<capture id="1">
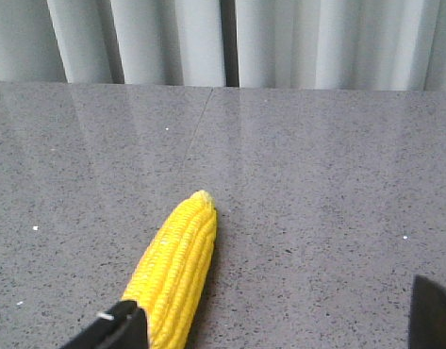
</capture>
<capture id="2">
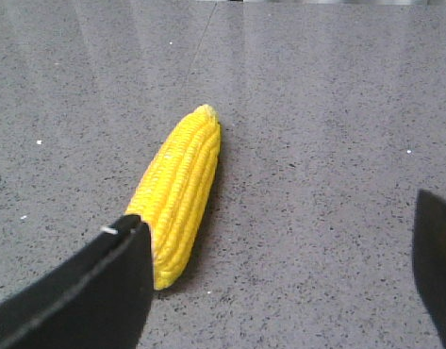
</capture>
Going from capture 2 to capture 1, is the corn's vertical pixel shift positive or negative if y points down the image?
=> Positive
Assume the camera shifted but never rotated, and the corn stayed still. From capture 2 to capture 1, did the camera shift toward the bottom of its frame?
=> No
